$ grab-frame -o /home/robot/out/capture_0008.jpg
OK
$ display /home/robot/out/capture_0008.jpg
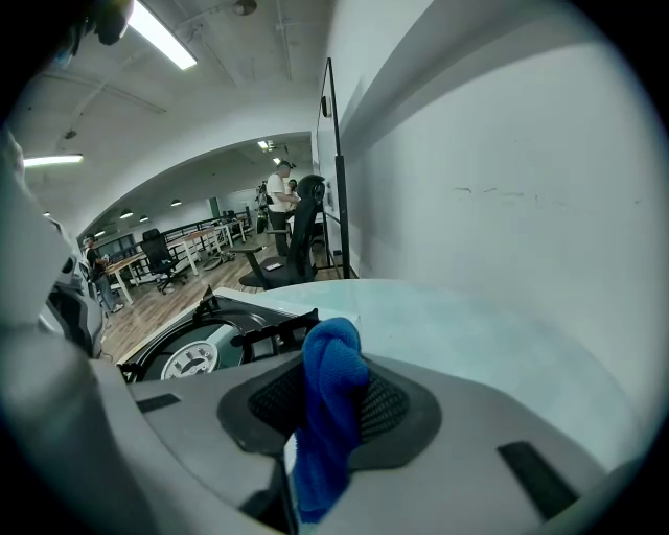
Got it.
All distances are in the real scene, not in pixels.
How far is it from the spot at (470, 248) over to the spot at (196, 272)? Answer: roughly 3.95 m
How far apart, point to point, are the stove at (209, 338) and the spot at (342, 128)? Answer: roughly 2.18 m
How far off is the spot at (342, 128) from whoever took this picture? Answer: roughly 1.43 m
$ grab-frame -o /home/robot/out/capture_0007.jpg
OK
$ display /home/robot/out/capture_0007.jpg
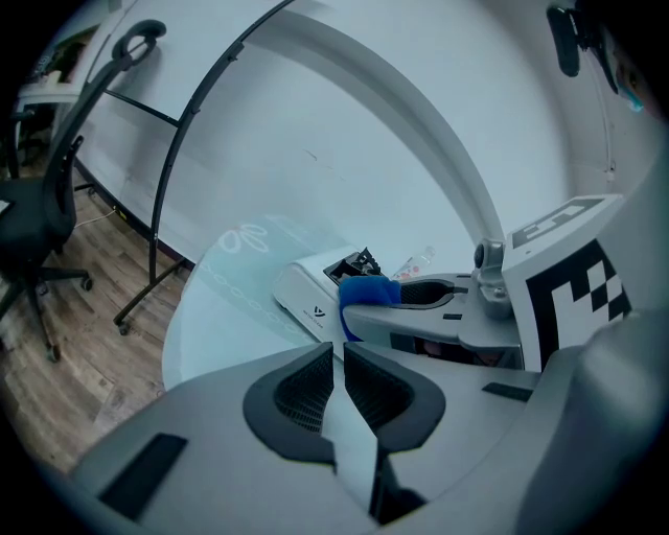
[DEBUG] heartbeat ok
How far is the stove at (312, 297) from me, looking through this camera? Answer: roughly 0.17 m
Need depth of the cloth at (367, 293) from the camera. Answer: roughly 0.13 m
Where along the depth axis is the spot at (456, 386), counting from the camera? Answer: roughly 0.05 m
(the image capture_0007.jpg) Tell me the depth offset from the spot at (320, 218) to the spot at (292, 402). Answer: roughly -0.71 m
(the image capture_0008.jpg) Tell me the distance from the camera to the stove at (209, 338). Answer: roughly 0.14 m
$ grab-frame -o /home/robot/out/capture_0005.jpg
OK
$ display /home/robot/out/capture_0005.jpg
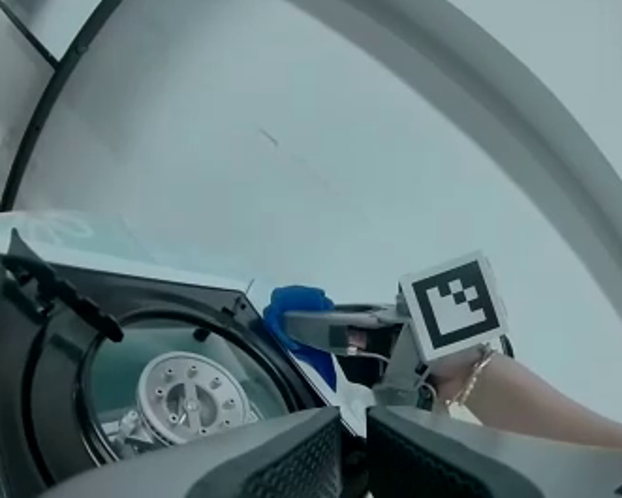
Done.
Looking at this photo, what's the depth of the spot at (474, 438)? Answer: roughly 0.07 m
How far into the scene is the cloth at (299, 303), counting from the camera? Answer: roughly 0.27 m
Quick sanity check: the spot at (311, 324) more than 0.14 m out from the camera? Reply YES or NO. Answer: YES
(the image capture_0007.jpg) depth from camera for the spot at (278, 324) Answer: roughly 0.18 m
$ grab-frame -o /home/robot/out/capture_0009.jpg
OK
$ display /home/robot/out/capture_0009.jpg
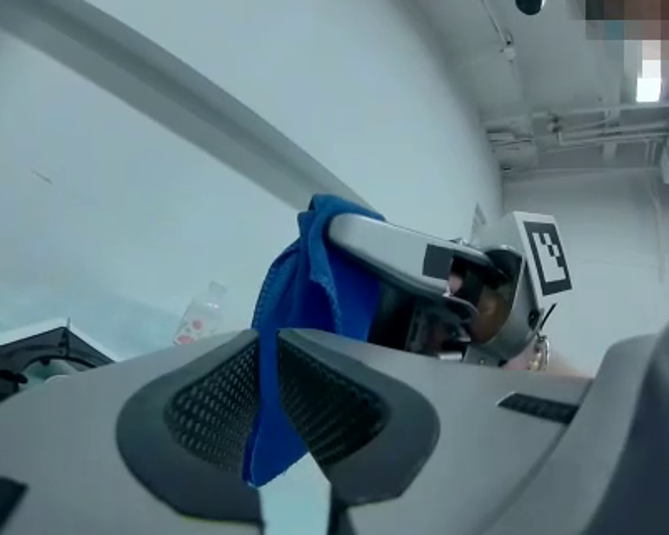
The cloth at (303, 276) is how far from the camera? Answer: roughly 0.14 m
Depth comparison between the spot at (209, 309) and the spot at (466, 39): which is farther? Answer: the spot at (466, 39)
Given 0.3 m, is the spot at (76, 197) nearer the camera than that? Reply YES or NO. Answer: NO
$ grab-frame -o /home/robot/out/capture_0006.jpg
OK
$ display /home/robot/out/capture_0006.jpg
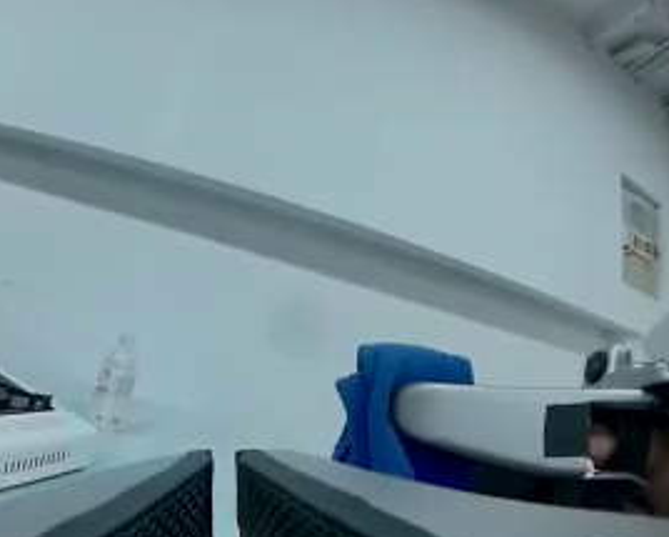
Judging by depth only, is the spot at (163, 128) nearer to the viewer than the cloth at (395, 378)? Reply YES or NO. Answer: NO
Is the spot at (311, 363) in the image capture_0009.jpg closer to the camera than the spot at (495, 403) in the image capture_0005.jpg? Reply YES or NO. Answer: YES
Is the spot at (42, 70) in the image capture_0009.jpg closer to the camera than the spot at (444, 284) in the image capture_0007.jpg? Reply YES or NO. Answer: NO
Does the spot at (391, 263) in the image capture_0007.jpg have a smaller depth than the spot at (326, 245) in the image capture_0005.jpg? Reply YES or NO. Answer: NO
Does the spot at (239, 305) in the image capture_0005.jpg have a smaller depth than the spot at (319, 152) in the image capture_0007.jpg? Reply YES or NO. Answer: YES
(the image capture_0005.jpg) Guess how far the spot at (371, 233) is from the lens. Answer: roughly 0.71 m
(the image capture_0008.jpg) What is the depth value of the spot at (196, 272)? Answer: roughly 2.64 m
